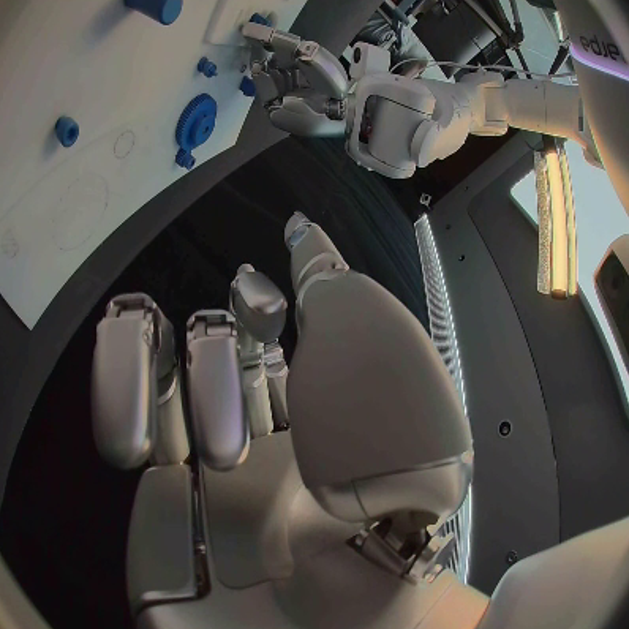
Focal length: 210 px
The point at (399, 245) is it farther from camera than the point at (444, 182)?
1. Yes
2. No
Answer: 2. No
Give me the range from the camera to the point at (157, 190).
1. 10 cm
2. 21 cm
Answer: 2. 21 cm
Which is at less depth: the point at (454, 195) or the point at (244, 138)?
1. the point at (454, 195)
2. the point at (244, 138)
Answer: 2. the point at (244, 138)
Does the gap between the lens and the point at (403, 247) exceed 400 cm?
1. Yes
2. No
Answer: 2. No
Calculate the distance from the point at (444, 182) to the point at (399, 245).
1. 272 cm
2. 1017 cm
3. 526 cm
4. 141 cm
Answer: 4. 141 cm
